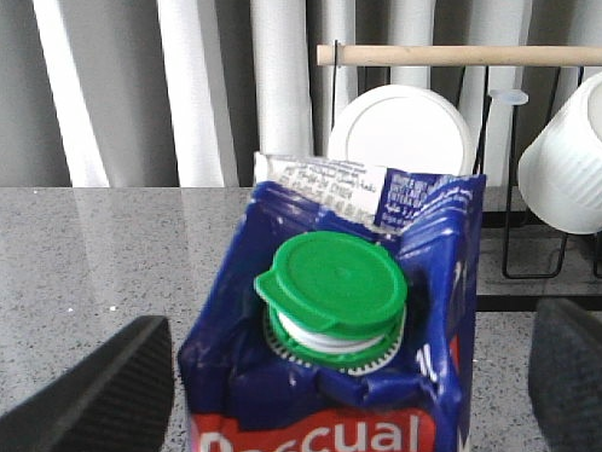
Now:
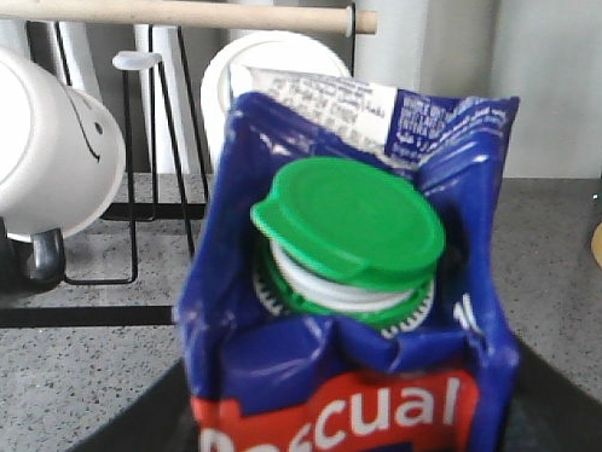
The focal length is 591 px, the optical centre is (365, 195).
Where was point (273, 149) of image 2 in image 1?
moved
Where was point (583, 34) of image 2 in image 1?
out of view
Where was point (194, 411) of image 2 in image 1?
on the gripper
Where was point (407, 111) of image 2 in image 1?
moved
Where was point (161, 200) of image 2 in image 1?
hidden
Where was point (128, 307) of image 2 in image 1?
hidden
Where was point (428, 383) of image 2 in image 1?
moved
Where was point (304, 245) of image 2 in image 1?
moved
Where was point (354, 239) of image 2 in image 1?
moved
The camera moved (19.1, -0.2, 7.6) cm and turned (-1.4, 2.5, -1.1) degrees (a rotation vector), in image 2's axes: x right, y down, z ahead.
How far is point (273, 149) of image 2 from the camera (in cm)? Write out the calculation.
Same point in image 1: it moved, so can't triangulate
Depth: about 9.7 cm
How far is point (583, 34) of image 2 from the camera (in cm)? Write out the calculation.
Same point in image 1: out of view, so can't triangulate
Depth: about 50.2 cm
